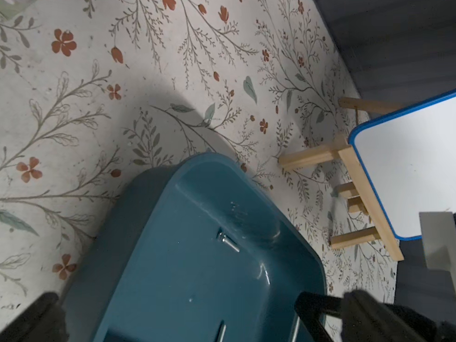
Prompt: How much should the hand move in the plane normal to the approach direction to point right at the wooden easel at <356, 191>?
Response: 0.191 m right / 0.146 m down

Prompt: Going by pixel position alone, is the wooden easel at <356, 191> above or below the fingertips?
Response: above

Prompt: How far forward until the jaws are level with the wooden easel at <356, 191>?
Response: approximately 0.245 m

